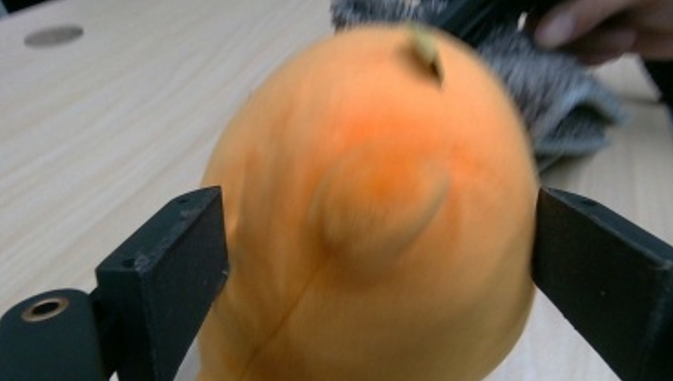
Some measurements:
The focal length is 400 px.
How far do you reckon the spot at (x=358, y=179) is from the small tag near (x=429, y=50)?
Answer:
3.6 centimetres
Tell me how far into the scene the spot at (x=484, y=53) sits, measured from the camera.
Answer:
17.4 centimetres
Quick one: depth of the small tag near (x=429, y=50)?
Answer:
9.6 centimetres
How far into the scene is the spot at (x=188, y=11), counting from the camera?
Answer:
41.4 centimetres
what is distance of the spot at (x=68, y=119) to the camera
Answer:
27.5 centimetres
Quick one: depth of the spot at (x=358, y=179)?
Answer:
9.8 centimetres
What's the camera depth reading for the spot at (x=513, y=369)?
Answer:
15.4 centimetres
